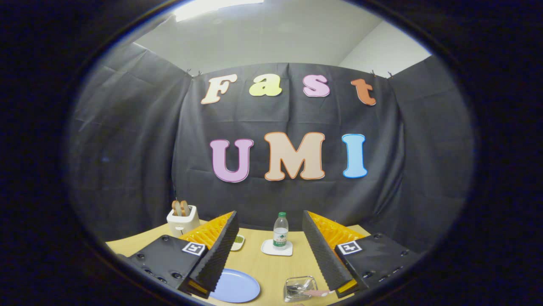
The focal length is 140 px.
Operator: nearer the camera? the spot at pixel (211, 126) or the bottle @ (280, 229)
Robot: the bottle @ (280, 229)
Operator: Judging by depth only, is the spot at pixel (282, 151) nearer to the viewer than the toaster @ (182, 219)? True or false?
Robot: false
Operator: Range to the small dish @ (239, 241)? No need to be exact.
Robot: 52 centimeters
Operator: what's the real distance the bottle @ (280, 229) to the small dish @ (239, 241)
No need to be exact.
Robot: 23 centimeters
